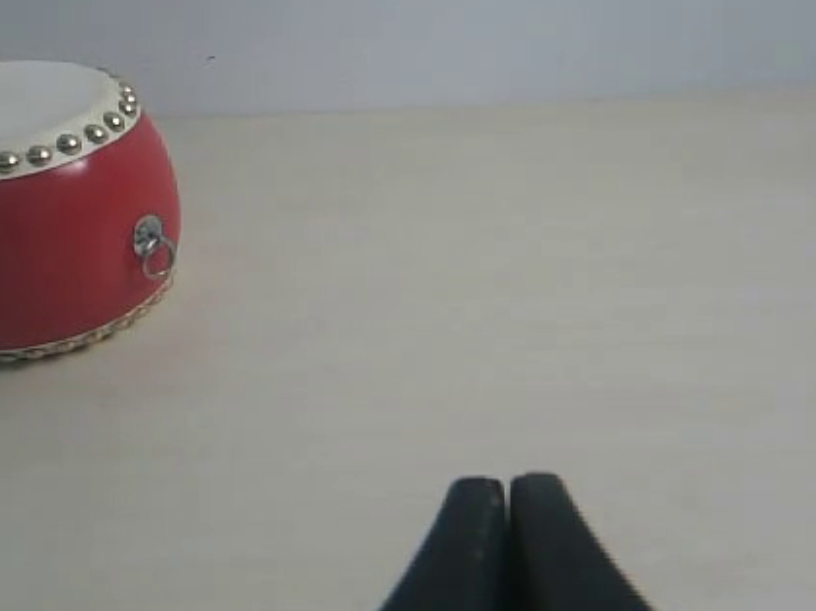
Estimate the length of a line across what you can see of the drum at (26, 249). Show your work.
True size: about 14.4 cm
Edge pixels: (26, 61), (26, 360)
Size in pixels = 360 - 61 = 299 px
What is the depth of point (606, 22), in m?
0.66
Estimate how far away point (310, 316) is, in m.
0.47
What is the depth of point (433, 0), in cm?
64.7
